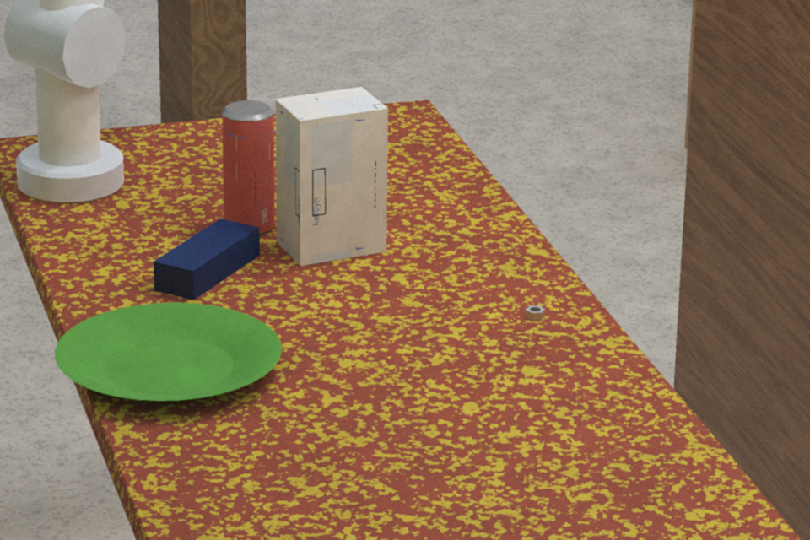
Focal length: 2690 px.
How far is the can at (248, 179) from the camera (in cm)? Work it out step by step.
Physical size: about 12.7 cm
Endpoints: (247, 100), (249, 223)
Size in pixels = sqrt((249 - 247)^2 + (223 - 100)^2) = 123 px
Depth = focal length * physical size / size in pixels = 2690 * 12.7 / 123 = 277.7 cm
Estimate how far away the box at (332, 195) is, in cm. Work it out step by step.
Physical size: about 17.1 cm
Endpoints: (332, 91), (332, 260)
Size in pixels = 260 - 91 = 169 px
Depth = focal length * physical size / size in pixels = 2690 * 17.1 / 169 = 272.2 cm
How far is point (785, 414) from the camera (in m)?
3.10
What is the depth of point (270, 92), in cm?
506.0
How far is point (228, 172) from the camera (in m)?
2.77
